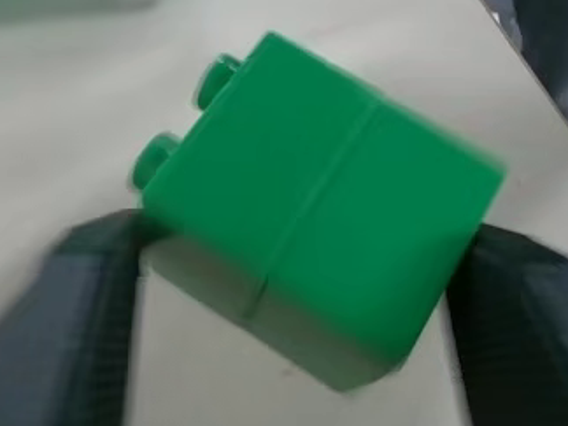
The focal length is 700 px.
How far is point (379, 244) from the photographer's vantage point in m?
0.095

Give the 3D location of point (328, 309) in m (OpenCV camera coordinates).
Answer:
(0.006, 0.013, 0.091)

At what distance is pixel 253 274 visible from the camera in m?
0.092

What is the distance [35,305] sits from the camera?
7.2cm

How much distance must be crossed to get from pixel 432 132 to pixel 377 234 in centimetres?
1.7

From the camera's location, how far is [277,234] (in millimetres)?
94

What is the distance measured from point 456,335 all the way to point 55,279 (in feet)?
0.181

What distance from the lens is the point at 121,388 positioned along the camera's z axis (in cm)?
8.4

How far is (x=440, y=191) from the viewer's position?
0.098m

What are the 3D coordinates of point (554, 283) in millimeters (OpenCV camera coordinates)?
(31, 8, 81)

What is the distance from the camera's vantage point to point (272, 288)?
92mm

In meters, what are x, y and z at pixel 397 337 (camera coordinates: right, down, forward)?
(0.014, 0.016, 0.091)

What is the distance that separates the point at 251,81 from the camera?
3.99 inches

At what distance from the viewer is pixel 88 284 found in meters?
0.078
